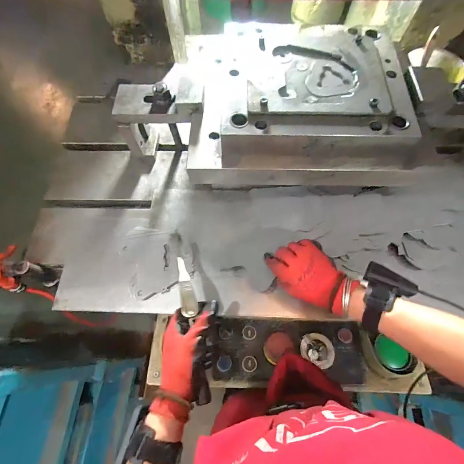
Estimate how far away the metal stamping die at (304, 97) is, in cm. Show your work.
Edges: (190, 123), (419, 123)
True size ~ 43.6 cm
Size in pixels = 419 - 190 = 229 px
Focal length ~ 270 px
Depth = focal length * true size / size in pixels = 270 * 43.6 / 229 = 51.4 cm
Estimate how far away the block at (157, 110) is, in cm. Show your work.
Edges: (111, 111), (202, 111)
True size ~ 19.1 cm
Size in pixels = 202 - 111 = 91 px
Depth = focal length * true size / size in pixels = 270 * 19.1 / 91 = 56.7 cm
